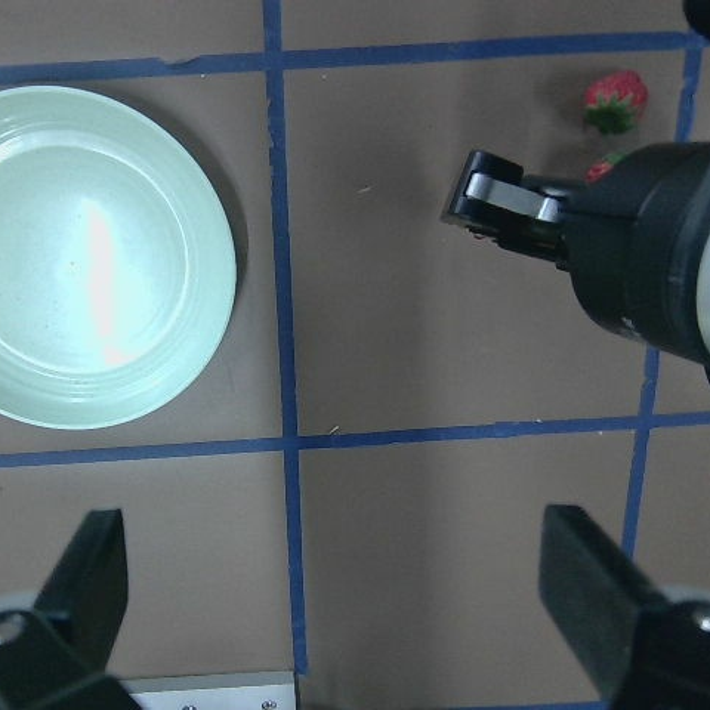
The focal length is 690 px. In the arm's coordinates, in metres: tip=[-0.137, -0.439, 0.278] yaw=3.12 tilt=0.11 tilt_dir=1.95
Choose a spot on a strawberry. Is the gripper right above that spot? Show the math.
Strawberry: at (617, 96)
Where the gripper would land: (290, 278)
Gap right in the image: about 0.175 m
Gap up in the image: about 0.102 m
Image right, in the arm's axes = (cos(yaw), sin(yaw)) = (cos(3.12), sin(3.12)) = (-1.000, 0.022)
Image up, in the arm's axes = (-sin(yaw), cos(yaw)) = (-0.022, -1.000)
Move = gap right * image right + gap up * image up = 0.175 * (-1.000, 0.022) + 0.102 * (-0.022, -1.000) = (-0.177, -0.098) m
Goal = tip + move = (-0.137, -0.439) + (-0.177, -0.098) = (-0.314, -0.537) m
Distance to move = sqrt((-0.177)^2 + (-0.098)^2) = 0.202 m
Lined up (within 0.02 m)? 0.202 >= 0.02, so no
